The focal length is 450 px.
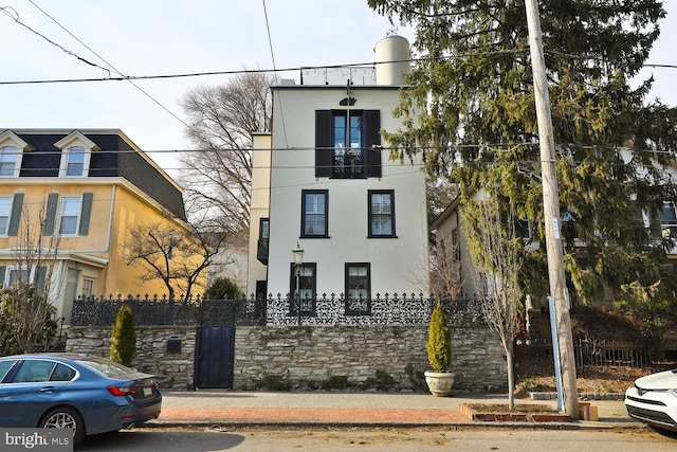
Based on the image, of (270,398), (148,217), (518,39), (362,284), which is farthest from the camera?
(148,217)

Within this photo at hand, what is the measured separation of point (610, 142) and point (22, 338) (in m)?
15.8

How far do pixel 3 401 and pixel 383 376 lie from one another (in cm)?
841

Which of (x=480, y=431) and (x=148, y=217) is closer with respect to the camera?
(x=480, y=431)

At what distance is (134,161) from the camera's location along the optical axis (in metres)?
22.1

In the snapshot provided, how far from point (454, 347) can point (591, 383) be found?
3.58m

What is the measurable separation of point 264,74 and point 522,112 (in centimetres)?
2412

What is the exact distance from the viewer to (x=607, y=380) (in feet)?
39.1

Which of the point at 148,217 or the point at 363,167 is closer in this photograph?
the point at 363,167

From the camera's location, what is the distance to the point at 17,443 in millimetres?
6500

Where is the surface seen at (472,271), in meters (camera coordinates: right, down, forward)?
(4.21, 1.43, 14.16)

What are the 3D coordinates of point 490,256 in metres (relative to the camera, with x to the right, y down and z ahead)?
(3.47, 0.70, 10.28)

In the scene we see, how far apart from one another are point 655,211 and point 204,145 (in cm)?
2507

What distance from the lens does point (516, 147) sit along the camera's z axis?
12.5m

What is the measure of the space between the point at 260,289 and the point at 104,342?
25.2 feet

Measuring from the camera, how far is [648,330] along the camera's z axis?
42.9ft

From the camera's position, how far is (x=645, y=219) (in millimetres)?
19656

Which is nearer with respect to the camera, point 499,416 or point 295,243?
point 499,416

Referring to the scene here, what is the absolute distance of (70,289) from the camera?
54.5ft

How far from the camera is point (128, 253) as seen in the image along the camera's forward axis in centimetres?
2073

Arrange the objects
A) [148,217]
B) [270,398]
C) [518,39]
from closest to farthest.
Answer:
[270,398] < [518,39] < [148,217]

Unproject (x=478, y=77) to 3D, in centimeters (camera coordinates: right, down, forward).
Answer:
(416, -439, 1334)

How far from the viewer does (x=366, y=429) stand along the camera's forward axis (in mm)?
8508
